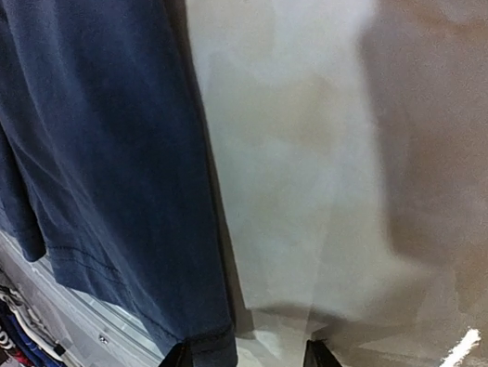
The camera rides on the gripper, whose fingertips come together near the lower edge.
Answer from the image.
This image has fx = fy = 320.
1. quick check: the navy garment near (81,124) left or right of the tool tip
Left, I think.
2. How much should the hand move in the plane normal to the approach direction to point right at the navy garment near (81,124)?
You'd move 1.7in left and 2.9in up.
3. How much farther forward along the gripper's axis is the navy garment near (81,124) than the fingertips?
Roughly 0.5in ahead of the tips.
